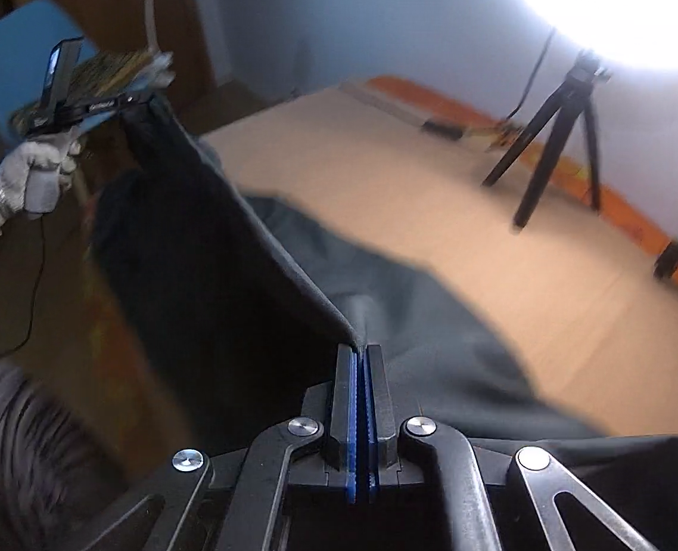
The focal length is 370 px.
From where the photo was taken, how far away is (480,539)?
0.148 feet

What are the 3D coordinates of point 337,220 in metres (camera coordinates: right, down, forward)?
(-0.002, -0.060, 0.409)

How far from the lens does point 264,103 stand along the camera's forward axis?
1.333 metres

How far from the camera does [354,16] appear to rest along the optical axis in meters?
0.681

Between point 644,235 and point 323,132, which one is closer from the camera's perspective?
point 644,235

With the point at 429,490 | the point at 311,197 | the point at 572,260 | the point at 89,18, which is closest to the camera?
the point at 429,490

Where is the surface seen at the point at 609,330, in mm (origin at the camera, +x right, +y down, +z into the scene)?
(262, 58, 292)

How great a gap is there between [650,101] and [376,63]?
1.907 feet

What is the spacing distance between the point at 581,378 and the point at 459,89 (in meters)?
0.519

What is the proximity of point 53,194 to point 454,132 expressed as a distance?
551mm

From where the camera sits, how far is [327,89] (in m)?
0.636

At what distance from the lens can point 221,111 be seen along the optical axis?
135.5 cm

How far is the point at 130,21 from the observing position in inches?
38.92

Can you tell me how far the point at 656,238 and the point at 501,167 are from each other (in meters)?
0.240

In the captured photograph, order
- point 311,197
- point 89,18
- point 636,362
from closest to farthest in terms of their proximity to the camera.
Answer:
point 636,362 → point 311,197 → point 89,18

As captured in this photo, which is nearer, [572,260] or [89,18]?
[572,260]

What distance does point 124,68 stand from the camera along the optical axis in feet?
2.055

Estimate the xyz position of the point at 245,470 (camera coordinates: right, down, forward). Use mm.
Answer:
(-18, 39, 65)

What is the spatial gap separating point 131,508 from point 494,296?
0.336 meters

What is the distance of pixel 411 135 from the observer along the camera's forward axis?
51.0 centimetres

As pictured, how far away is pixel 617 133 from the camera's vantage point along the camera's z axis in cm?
36.3

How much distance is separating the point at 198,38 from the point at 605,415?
5.939 feet

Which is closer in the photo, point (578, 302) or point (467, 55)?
point (578, 302)
